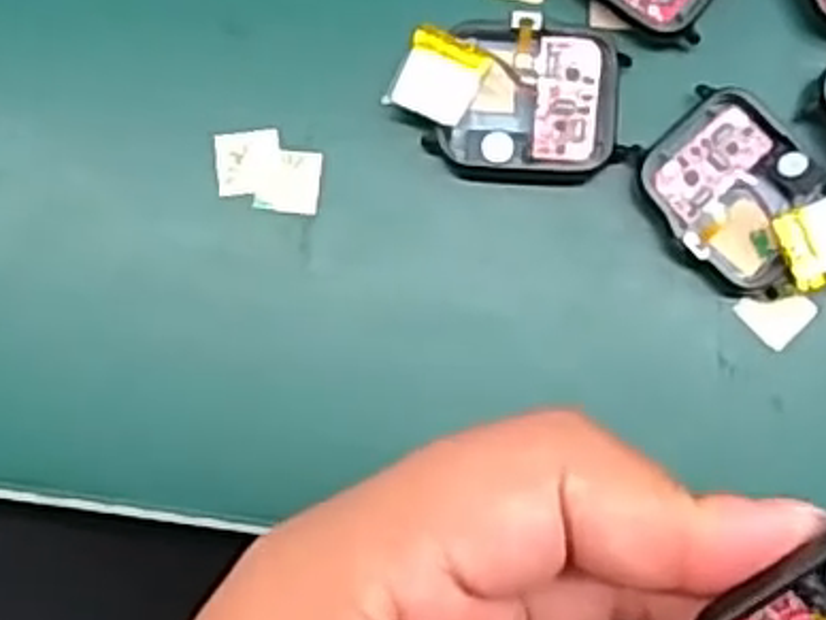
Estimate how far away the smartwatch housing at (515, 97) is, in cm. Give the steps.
Edges: (387, 99), (619, 97)
Actual size ≈ 5.7 cm
Apparent size = √((619 - 387)² + (99 - 97)²) = 232 px
Focal length ≈ 1230 px
Distance = focal length · actual size / apparent size = 1230 · 5.7 / 232 = 30.2 cm
